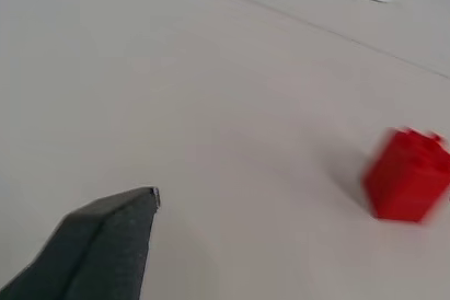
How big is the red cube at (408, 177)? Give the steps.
Real span ≈ 5.1 cm
Endpoints: (385, 218), (435, 133)
Span in pixels = √((435 - 385)² + (218 - 133)²) = 99 px
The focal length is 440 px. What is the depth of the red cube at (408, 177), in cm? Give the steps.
Distance from the camera = focal length · real span / span in pixels = 440 · 5.1 / 99 = 22.7 cm
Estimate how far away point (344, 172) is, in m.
0.24
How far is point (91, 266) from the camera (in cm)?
6.6
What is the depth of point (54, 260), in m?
0.06
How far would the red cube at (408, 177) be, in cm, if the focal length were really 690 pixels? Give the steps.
Distance from the camera = focal length · real span / span in pixels = 690 · 5.1 / 99 = 35.5 cm
